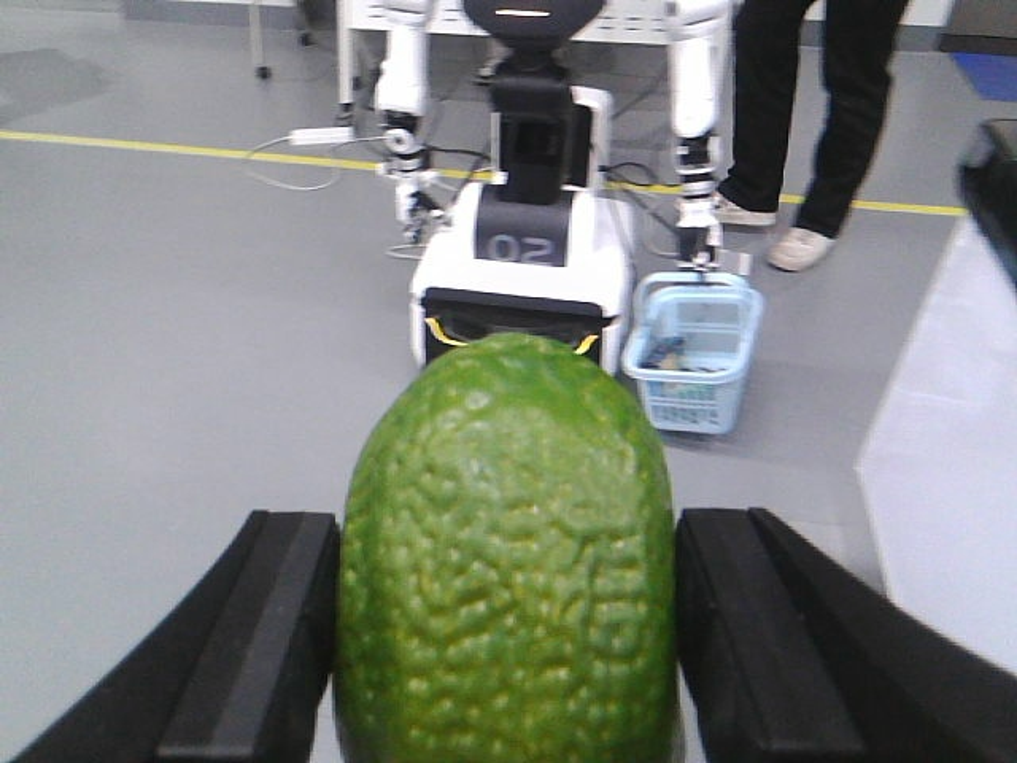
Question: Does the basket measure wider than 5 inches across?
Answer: yes

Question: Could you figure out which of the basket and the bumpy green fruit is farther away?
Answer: the basket

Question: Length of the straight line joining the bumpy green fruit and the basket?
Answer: 61.0 inches

